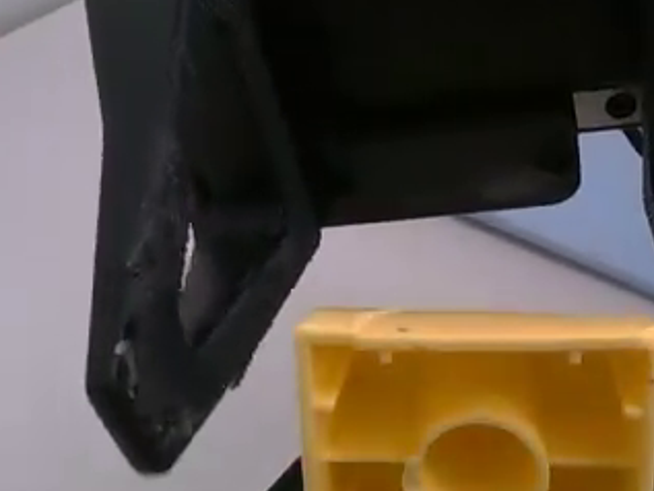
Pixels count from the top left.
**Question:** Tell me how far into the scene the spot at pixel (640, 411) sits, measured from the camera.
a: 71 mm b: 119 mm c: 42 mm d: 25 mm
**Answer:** a

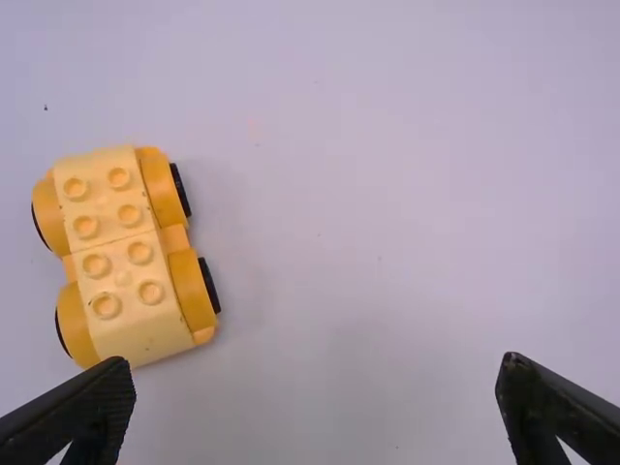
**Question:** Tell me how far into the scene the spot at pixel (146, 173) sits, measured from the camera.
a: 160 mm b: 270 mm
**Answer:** a

